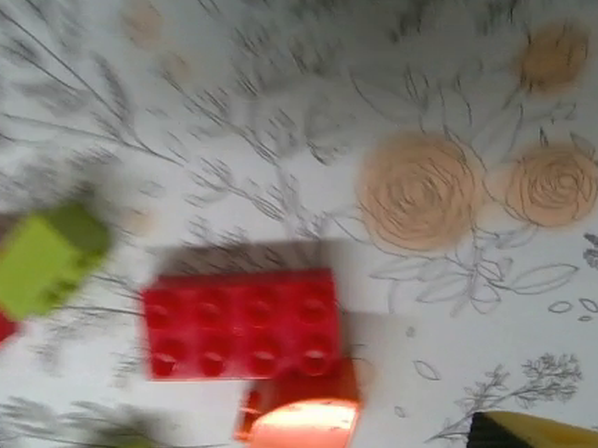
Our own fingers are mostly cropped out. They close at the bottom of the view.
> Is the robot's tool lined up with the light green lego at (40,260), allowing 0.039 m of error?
No.
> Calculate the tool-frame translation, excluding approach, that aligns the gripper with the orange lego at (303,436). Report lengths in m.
0.022 m right, 0.052 m down.
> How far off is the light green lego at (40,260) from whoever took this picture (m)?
0.166 m.
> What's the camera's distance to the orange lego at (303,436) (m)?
0.162 m.
